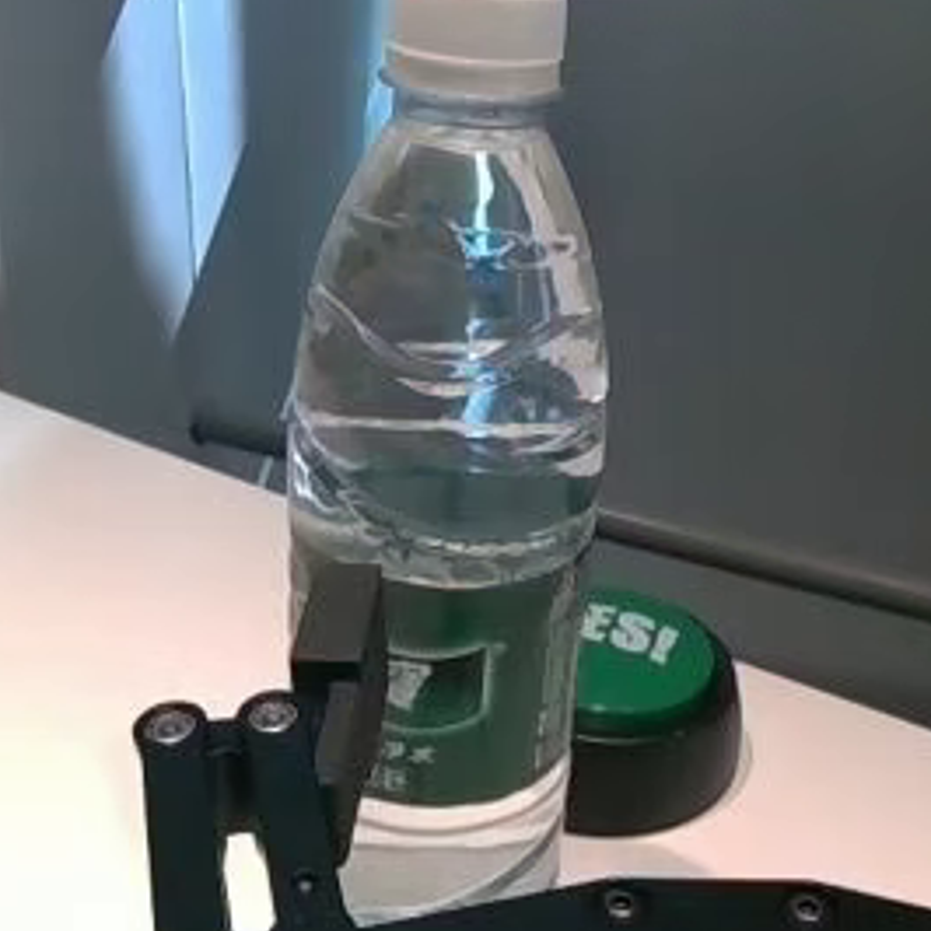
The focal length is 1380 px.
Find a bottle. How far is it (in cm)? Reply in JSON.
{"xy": [449, 390], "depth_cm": 22.4}
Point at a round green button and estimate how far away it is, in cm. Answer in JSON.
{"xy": [642, 652], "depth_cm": 38.6}
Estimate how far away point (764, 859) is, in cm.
36.9
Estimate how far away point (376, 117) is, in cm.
100.2
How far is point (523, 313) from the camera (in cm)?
22.8
